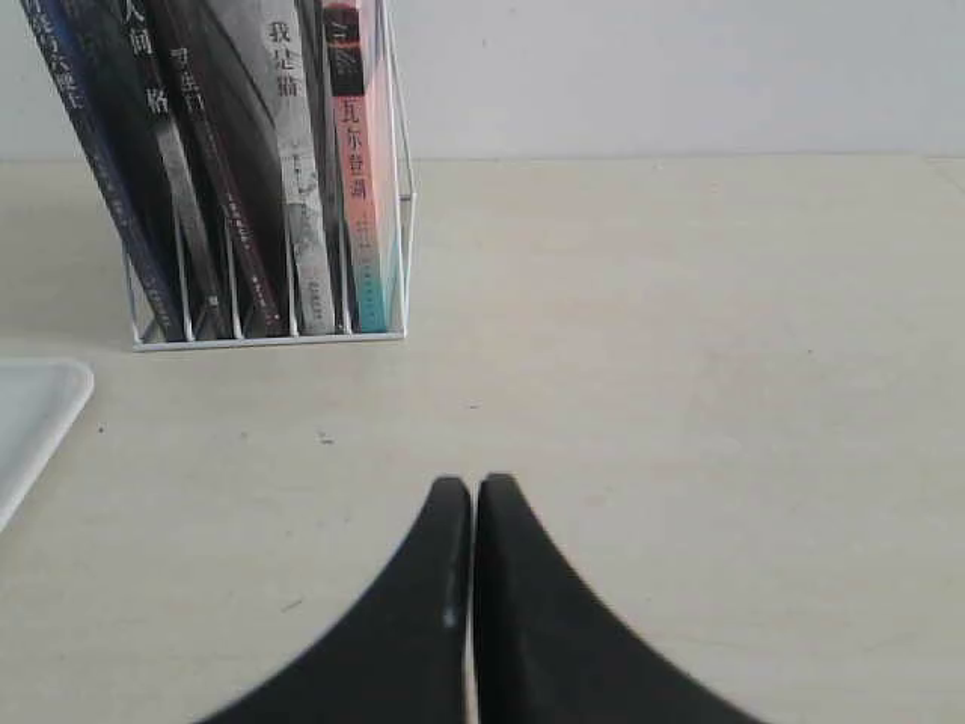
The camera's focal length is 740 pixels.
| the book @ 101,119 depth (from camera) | 38 cm. |
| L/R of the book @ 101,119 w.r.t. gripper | Left. |
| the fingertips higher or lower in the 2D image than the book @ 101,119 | Lower. |
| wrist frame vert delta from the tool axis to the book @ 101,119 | Up: 4 cm. |
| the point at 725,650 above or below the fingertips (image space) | Below. |
